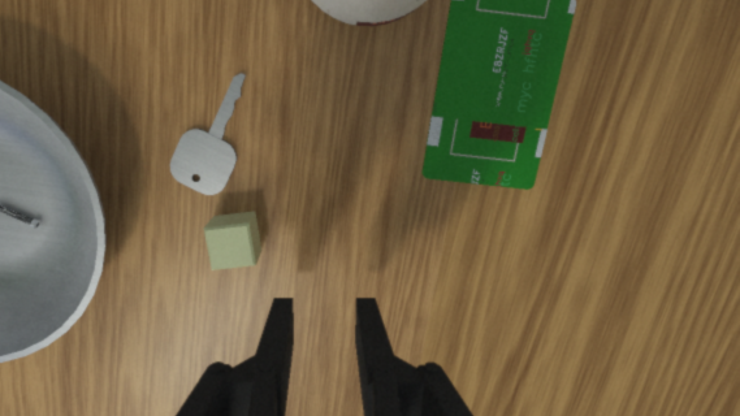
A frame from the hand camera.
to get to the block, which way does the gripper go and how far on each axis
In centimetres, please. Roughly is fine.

left by 4 centimetres, then up by 3 centimetres, then forward by 1 centimetre

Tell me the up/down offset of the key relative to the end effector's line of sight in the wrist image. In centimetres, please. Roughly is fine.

up by 7 centimetres

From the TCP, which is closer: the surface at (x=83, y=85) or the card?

the card

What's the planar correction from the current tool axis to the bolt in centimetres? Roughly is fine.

left by 14 centimetres, then up by 4 centimetres

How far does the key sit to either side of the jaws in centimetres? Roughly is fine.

left by 5 centimetres

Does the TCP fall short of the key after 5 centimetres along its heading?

no

